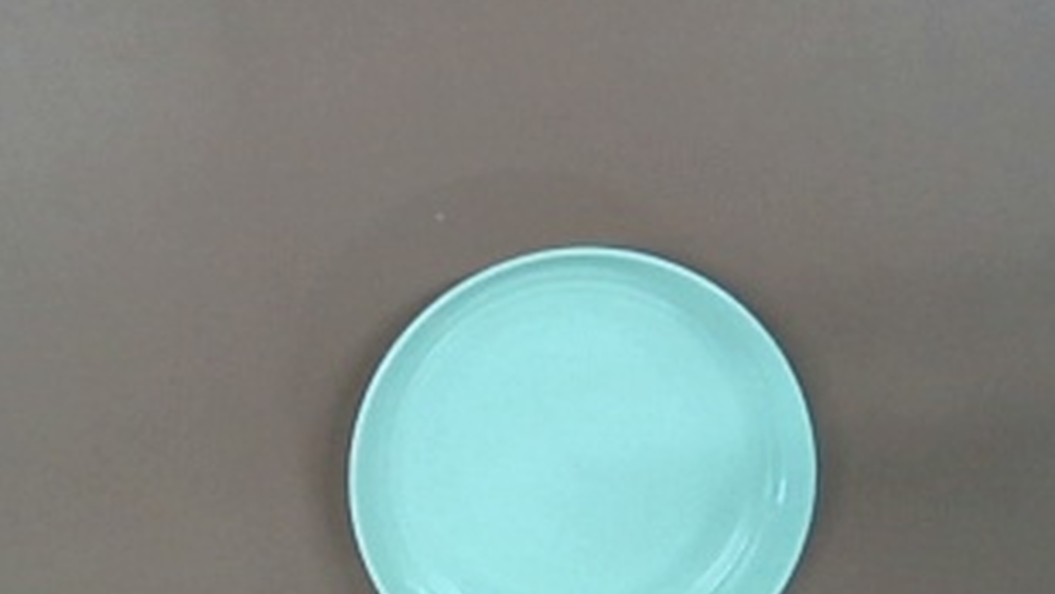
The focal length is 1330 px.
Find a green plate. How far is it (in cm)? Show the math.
Location: (582, 452)
Edge pixels: (349, 476), (814, 476)
Span in the image = 814 - 349 = 465 px
True span ≈ 19.7 cm
Depth = focal length × true span / span in the image = 1330 × 19.7 / 465 = 56.3 cm
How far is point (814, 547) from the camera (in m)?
0.59
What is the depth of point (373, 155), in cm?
56.3
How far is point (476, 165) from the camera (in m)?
0.56
